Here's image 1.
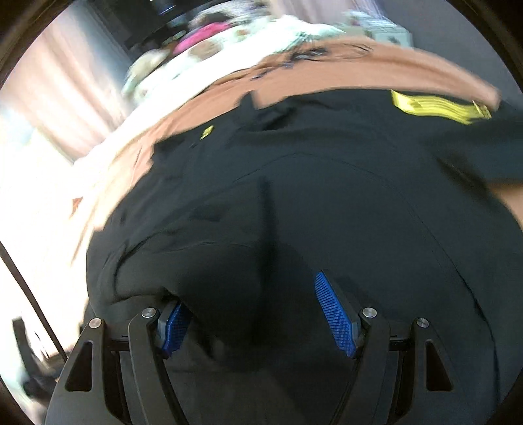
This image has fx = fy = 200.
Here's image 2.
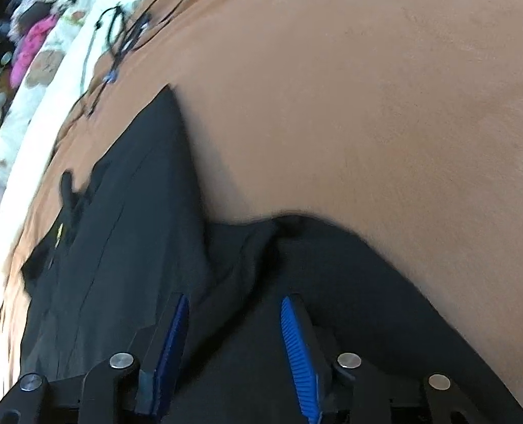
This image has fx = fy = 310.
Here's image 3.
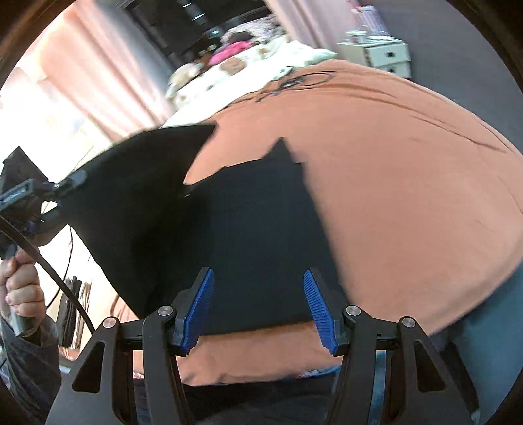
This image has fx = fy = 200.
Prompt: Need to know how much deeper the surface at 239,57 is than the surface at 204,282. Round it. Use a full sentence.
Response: Taking the surface at 204,282 as the reference, the surface at 239,57 is farther away by 108 centimetres.

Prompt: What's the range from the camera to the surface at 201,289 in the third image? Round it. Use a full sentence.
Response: The depth of the surface at 201,289 in the third image is 9 centimetres.

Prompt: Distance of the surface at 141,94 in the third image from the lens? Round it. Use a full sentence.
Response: The estimated depth of the surface at 141,94 in the third image from the camera is 114 centimetres.

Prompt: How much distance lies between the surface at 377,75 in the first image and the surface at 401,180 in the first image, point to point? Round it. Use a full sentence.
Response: The actual distance between the surface at 377,75 in the first image and the surface at 401,180 in the first image is close to 29 centimetres.

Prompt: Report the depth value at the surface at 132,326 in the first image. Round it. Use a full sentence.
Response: The camera depth at the surface at 132,326 in the first image is 6 centimetres.

